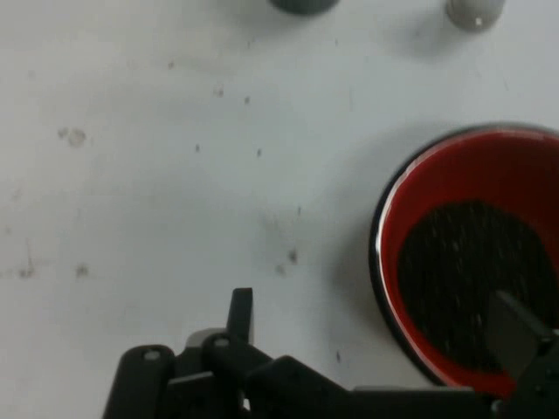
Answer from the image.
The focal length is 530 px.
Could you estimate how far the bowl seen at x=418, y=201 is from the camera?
From where the picture was taken, the bowl seen at x=418, y=201 is about 31.1 centimetres away.
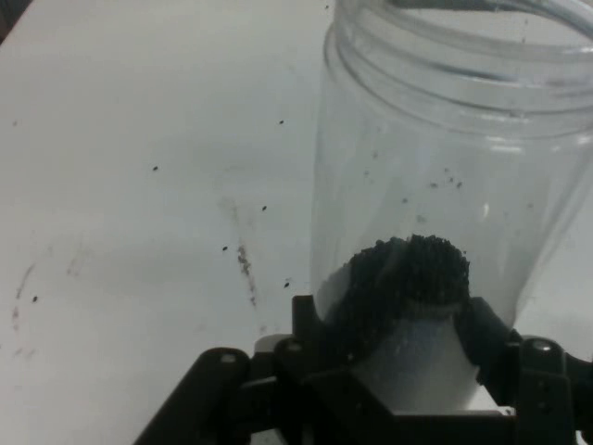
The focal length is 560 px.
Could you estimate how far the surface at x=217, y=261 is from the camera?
From where the picture was taken, the surface at x=217, y=261 is about 30.7 centimetres away.
